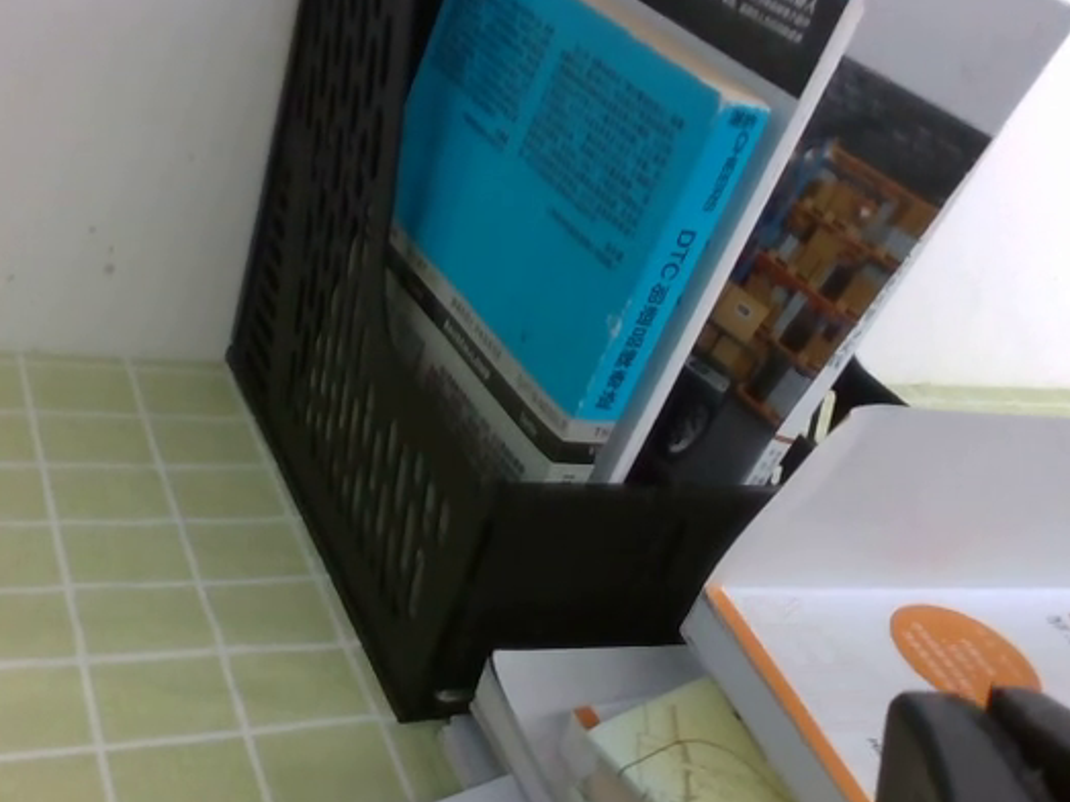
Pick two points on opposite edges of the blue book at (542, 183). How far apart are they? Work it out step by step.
Physical span ≈ 13.1 cm
Edges: (466, 336), (635, 0)
Span in the image = sqrt((635 - 466)^2 + (336 - 0)^2) = 376 px
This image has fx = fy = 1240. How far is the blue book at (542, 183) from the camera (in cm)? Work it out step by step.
Distance = focal length * physical span / span in the image = 1240 * 13.1 / 376 = 43.2 cm
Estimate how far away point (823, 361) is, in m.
0.468
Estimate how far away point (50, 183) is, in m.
0.556
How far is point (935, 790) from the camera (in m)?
0.096
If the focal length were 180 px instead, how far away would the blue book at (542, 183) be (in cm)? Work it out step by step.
Distance = focal length * physical span / span in the image = 180 * 13.1 / 376 = 6.3 cm
